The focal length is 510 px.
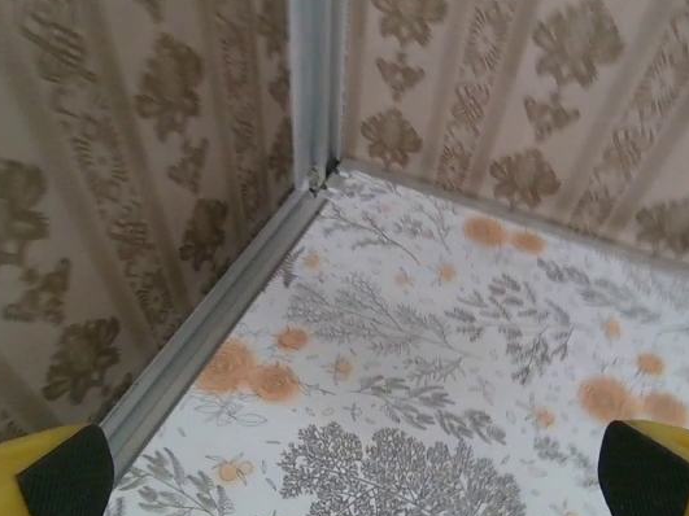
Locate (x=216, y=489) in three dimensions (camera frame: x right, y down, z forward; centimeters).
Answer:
(-8.0, 14.5, 31.3)

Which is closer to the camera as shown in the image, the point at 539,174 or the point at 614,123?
the point at 614,123

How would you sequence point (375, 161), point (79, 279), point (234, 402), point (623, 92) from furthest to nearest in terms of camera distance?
point (375, 161) → point (623, 92) → point (234, 402) → point (79, 279)

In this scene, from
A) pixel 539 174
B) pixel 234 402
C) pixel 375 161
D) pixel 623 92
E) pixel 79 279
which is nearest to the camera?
pixel 79 279

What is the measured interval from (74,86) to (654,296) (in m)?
0.46

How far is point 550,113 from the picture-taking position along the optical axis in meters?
0.44

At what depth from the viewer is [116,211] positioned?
326 mm

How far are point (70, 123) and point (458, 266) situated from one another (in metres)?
0.32

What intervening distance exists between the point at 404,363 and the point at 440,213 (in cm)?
17.3

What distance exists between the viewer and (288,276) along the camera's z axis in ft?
1.41

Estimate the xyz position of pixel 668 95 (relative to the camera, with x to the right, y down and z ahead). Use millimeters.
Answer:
(253, -127, 391)

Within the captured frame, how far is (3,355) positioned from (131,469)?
0.10 m

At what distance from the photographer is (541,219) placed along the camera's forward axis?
0.51 metres

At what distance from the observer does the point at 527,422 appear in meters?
0.35

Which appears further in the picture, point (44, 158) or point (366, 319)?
point (366, 319)

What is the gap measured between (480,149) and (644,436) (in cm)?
44.5

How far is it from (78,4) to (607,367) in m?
0.42

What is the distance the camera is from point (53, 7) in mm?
239

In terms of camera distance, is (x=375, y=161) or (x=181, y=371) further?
(x=375, y=161)

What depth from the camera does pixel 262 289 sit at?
1.379 ft

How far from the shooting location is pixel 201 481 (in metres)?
0.32

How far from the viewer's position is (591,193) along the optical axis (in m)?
0.48

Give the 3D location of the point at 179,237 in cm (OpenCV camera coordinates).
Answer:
(-13.2, -1.6, 40.3)
